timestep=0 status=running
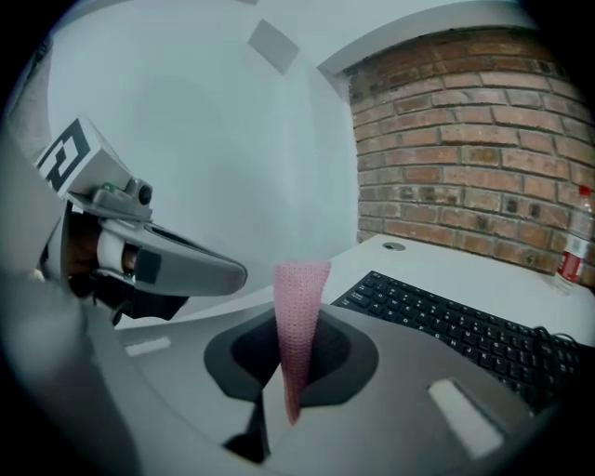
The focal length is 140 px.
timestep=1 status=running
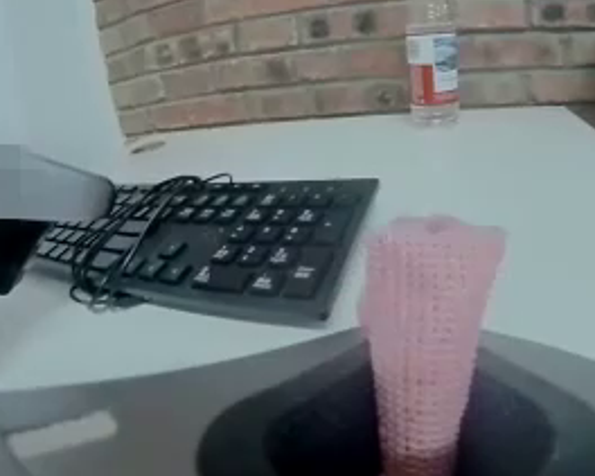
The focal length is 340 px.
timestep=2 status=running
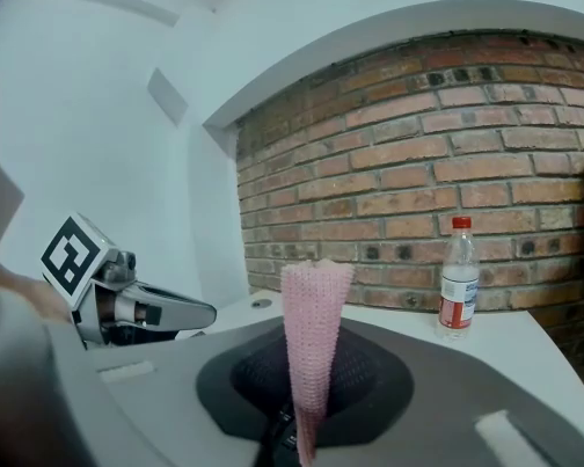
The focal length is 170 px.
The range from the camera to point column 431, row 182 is 303 mm.
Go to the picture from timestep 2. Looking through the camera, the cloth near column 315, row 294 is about 75 mm away.
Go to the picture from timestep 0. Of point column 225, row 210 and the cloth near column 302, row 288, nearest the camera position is the cloth near column 302, row 288.
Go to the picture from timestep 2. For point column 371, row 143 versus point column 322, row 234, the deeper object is point column 322, row 234.
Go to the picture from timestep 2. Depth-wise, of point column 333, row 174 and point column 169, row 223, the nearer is point column 333, row 174.
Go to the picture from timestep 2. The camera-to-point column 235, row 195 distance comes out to 715 mm.
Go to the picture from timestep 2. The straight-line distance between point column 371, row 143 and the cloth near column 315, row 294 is 433 mm.
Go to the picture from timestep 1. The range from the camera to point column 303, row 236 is 205 mm.
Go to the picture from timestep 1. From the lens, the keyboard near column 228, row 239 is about 223 mm away.
